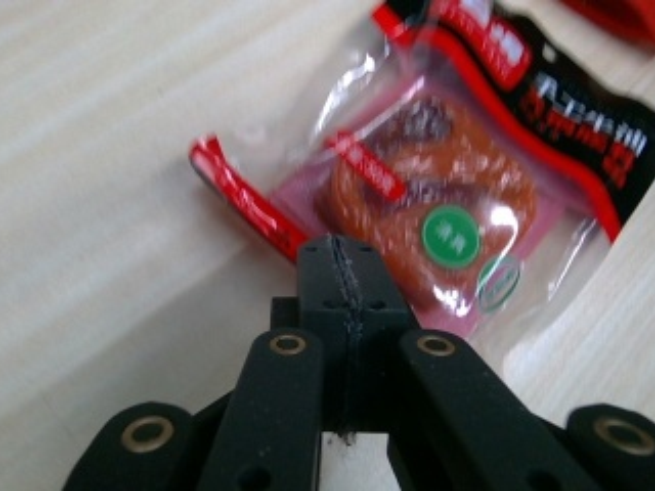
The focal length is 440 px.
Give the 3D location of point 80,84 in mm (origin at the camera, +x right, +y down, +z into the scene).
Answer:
(-82, -53, 140)

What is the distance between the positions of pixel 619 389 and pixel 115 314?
15.6 centimetres

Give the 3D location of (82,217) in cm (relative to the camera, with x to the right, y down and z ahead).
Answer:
(-7.4, -0.8, 12.8)

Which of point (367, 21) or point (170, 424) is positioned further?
point (367, 21)

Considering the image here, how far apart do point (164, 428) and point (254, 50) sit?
139 millimetres

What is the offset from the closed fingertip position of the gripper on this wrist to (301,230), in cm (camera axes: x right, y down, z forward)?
(-0.9, -1.1, 1.3)

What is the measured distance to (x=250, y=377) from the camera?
6.3cm

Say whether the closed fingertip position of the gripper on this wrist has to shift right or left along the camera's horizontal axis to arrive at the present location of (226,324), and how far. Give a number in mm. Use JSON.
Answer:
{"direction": "left", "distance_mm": 31}

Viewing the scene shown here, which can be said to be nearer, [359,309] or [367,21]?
[359,309]

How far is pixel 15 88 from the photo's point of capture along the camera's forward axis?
5.31 inches

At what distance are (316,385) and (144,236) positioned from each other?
0.296 ft

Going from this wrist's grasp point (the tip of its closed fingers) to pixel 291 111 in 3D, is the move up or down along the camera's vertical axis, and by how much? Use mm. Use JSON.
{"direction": "up", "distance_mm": 53}

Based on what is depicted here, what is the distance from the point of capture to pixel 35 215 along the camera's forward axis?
0.12 m

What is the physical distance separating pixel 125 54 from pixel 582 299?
0.575 ft

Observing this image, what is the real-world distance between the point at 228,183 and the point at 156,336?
4.9 centimetres

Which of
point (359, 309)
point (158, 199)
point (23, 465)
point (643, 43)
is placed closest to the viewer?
point (359, 309)

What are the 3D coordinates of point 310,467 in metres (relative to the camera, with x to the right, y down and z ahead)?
(-0.002, 0.024, 0.048)

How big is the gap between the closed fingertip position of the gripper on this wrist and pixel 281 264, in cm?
2.9

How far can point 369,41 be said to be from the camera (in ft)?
0.56

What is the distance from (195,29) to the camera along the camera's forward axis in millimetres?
155

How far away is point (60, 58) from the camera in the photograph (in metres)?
0.14

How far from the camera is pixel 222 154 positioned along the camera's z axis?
0.13 meters

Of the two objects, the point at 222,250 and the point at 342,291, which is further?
the point at 222,250

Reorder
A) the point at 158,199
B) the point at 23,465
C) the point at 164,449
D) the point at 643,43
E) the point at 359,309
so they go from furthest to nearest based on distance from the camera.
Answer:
the point at 643,43 → the point at 158,199 → the point at 23,465 → the point at 359,309 → the point at 164,449

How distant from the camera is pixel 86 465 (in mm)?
49

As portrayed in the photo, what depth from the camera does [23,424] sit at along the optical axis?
4.31 inches

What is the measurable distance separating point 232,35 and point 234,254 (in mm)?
82
